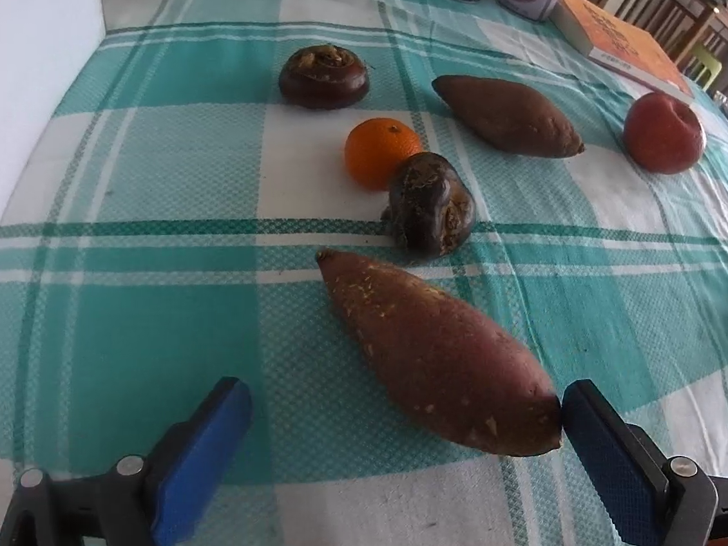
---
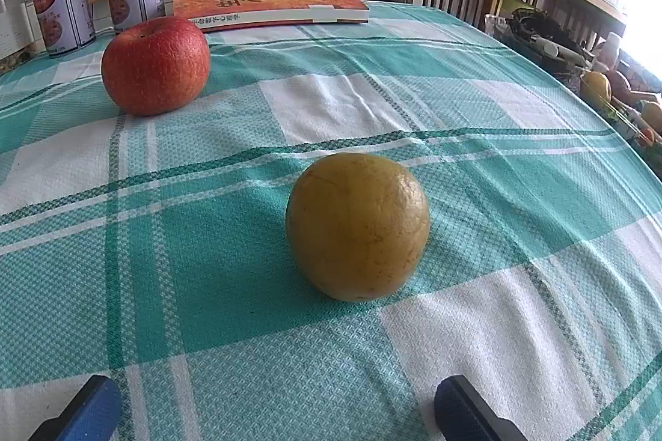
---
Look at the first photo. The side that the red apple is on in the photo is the right.
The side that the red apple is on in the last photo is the left.
